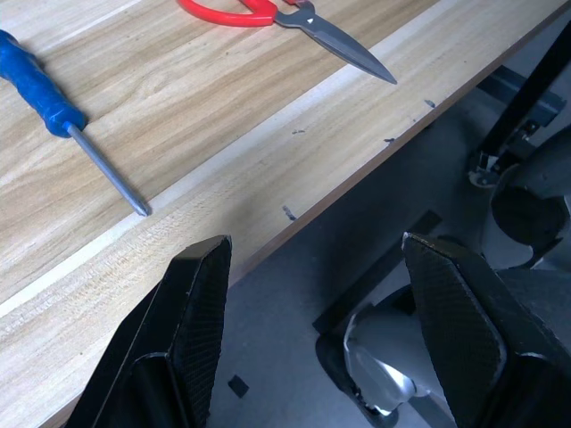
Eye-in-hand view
Query: Compute the depth of point (x=176, y=145) in camera coordinates. (in mm) Return JSON.
Result: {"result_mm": 180}
Query: Check whether the distance from the camera to point (x=111, y=119) is below 300 millimeters. Return JSON.
Result: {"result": true}
Query: How much distance separates the camera from point (x=128, y=333)? (in mm) Return JSON.
Result: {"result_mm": 65}
